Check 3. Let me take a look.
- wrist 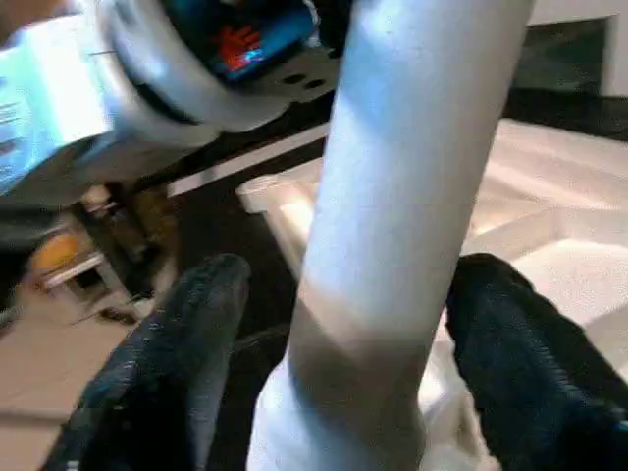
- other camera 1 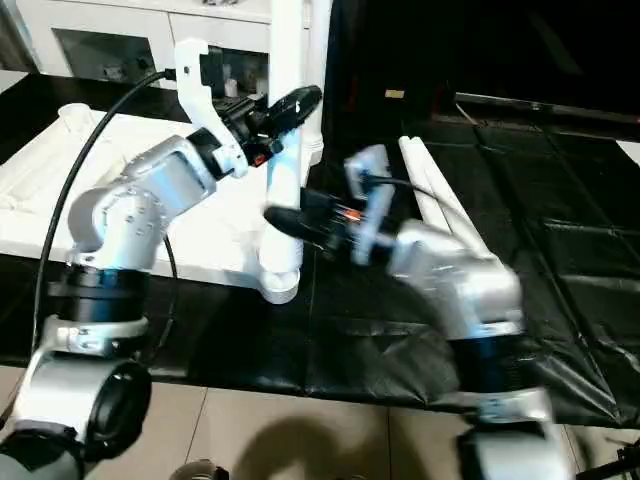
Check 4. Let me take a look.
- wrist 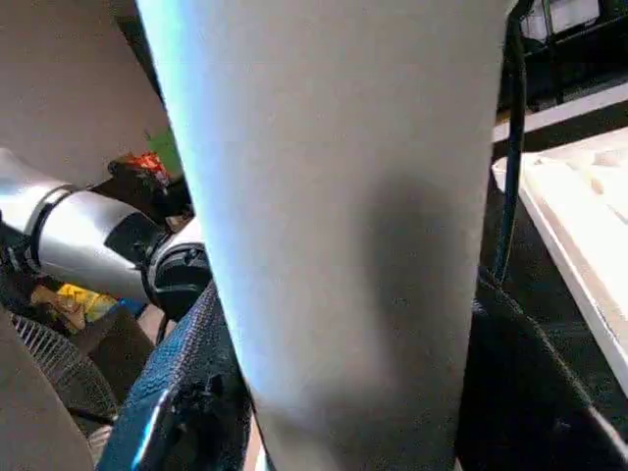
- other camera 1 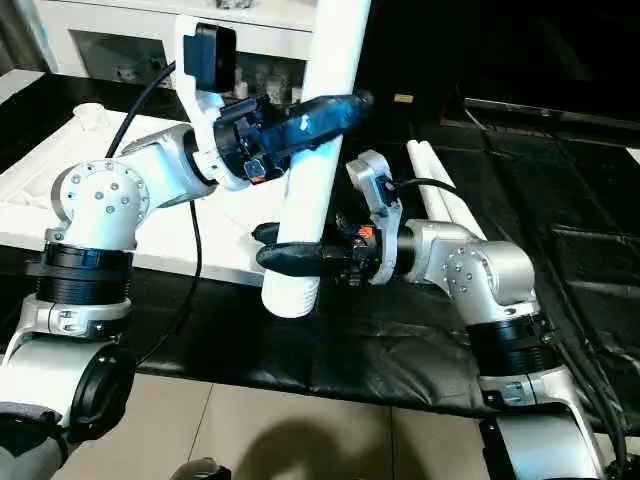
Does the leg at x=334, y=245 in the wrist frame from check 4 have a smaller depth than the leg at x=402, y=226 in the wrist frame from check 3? yes
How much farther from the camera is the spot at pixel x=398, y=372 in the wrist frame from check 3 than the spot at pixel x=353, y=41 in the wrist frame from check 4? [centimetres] 5.2 centimetres
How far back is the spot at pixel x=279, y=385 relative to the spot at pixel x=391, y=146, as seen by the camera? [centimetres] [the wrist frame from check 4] 2.1 centimetres
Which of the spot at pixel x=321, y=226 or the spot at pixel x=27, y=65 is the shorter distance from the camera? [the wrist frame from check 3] the spot at pixel x=321, y=226
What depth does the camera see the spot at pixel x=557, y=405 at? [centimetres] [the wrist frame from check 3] 6.4 centimetres
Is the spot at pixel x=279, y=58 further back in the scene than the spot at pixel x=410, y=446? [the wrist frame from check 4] no
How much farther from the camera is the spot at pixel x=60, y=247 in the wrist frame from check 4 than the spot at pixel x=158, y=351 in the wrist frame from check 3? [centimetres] 21.8 centimetres
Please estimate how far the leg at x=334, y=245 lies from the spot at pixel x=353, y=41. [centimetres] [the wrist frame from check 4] 2.4 centimetres
